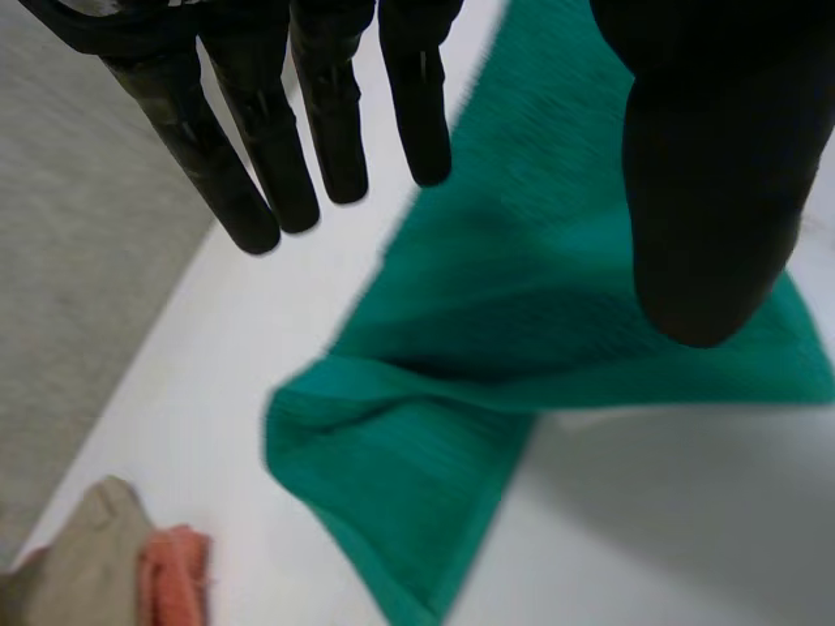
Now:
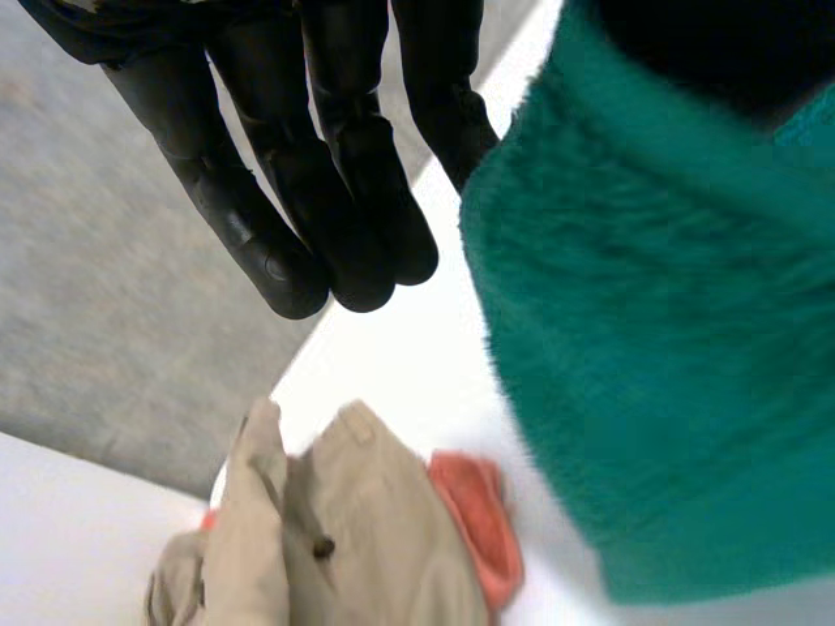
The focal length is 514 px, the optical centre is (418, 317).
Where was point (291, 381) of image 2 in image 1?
[85, 456]
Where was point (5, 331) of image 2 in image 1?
out of view
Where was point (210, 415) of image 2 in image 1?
out of view
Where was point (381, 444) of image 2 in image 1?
[117, 524]
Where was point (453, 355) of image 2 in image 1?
[203, 415]
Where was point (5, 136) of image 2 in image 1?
out of view
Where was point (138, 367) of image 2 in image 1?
out of view
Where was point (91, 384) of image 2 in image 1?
out of view
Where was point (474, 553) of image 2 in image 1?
out of view
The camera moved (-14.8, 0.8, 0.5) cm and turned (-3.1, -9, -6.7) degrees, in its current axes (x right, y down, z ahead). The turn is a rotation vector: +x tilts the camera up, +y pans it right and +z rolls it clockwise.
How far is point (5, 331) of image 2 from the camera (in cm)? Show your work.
In image 1: out of view, so can't triangulate
Depth by eye ≈ 54.0 cm
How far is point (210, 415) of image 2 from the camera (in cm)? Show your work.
In image 1: out of view, so can't triangulate
Depth by eye ≈ 67.0 cm
